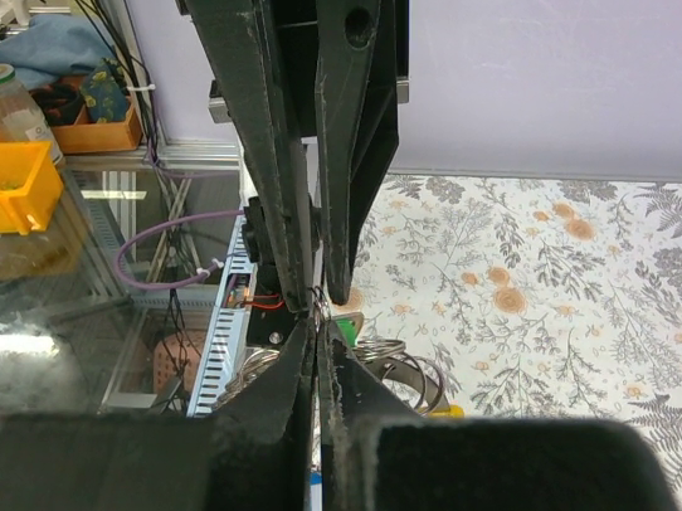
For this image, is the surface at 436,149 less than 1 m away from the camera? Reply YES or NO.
YES.
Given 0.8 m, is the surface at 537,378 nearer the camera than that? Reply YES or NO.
YES.
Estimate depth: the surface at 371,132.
Around 0.174 m.
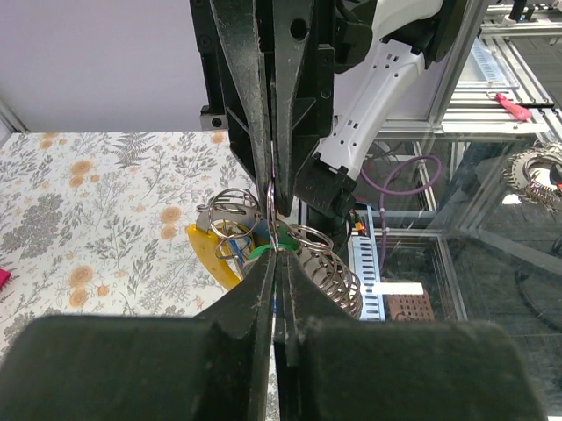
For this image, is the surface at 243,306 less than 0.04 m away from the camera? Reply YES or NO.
NO.
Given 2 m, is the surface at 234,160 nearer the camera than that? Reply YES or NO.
YES.
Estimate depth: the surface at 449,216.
Around 0.621 m.
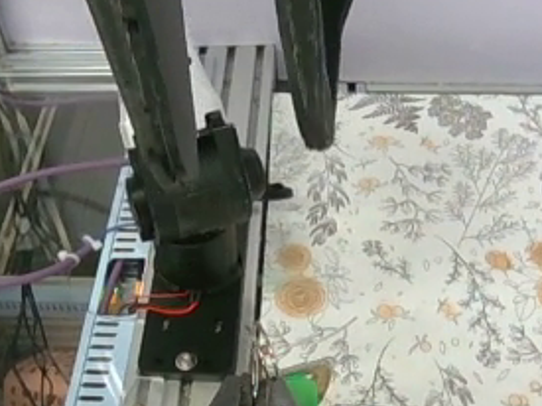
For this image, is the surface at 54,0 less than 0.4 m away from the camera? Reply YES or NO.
NO.
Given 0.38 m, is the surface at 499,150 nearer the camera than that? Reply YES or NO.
NO.
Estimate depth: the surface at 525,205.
Around 0.658 m.
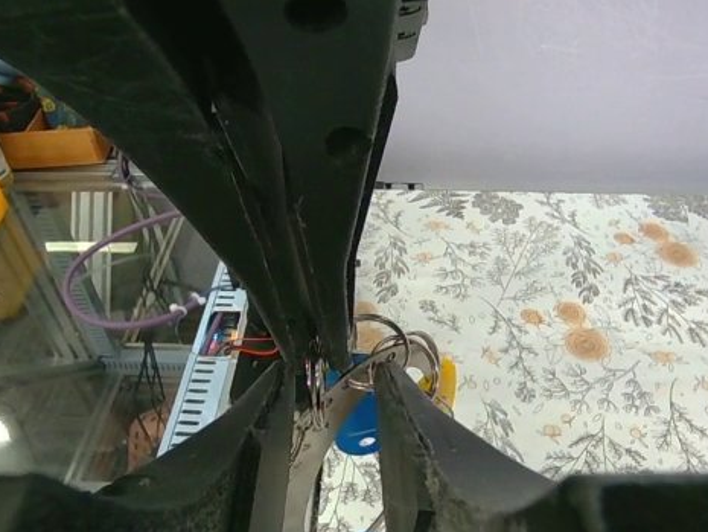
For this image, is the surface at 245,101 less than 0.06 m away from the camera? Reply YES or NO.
NO.
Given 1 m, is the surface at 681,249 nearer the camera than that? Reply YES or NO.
YES.
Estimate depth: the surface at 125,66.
Around 0.078 m.
